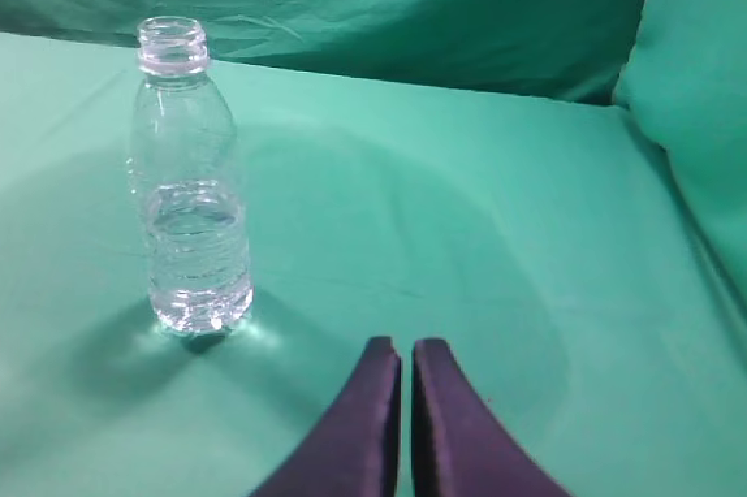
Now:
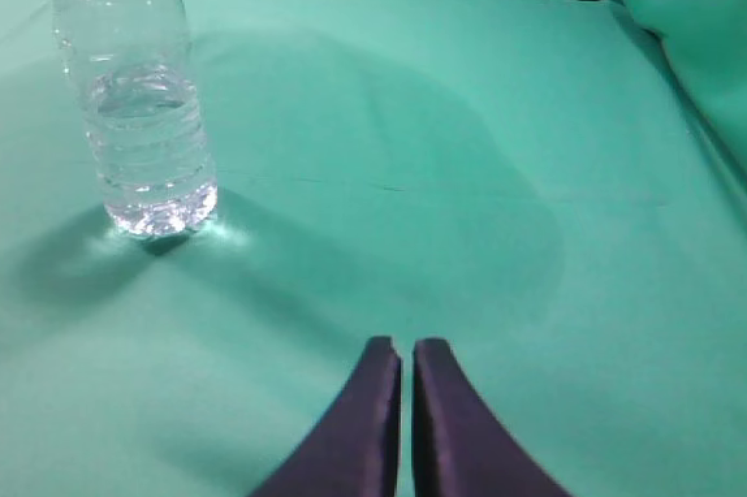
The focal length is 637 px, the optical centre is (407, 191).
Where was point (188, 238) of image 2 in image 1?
[224, 337]
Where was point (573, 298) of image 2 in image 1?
[576, 417]
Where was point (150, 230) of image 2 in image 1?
[190, 328]
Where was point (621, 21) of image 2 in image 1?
[629, 128]
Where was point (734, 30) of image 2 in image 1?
[732, 161]
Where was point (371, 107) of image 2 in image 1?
[394, 208]
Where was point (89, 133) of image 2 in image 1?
[146, 244]
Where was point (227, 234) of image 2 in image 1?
[260, 334]
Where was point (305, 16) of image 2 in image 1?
[335, 111]
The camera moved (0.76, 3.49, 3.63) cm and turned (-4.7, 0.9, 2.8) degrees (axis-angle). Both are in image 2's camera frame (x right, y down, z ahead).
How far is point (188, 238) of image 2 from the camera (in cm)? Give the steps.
Same point in image 1: (224, 337)
Lens distortion: small
Without the rotation = (224, 337) rotated by (4.7, -0.9, -2.8) degrees = (222, 292)
Parallax in y = 292 - 238 = 54 px
Pixels from centre = 292 - 191 = 101 px
Depth = (focal length * move down - pixels from centre * move ahead) / parallax = (637 * 3.49 - 101 * 3.63) / 54 = (2223.13 - 366.63) / 54 = 1856.5 / 54 = 34.4 cm
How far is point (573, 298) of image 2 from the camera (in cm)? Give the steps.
Same point in image 1: (576, 417)
Lens distortion: small
Without the rotation = (576, 417) rotated by (4.7, -0.9, -2.8) degrees = (571, 351)
Parallax in y = 351 - 298 = 53 px
Pixels from centre = 351 - 191 = 160 px
Depth = (focal length * move down - pixels from centre * move ahead) / parallax = (637 * 3.49 - 160 * 3.63) / 53 = (2223.13 - 580.8) / 53 = 1642.33 / 53 = 31.0 cm
